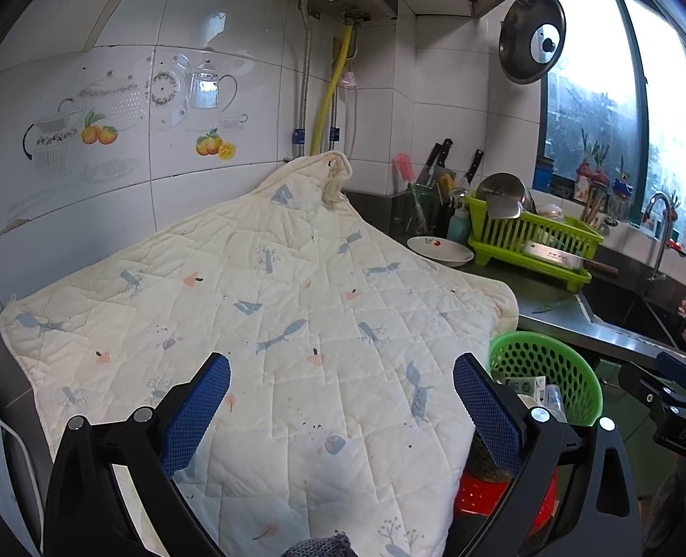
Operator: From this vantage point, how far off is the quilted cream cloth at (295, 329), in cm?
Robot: approximately 41.0 cm
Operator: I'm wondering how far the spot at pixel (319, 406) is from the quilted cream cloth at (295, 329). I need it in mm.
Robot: approximately 147 mm
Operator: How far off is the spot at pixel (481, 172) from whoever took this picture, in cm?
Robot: approximately 86.9 cm
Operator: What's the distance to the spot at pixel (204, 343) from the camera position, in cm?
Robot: approximately 35.6 cm
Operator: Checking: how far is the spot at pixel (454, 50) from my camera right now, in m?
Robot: approximately 0.709 m
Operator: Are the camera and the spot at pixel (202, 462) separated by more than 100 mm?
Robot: yes
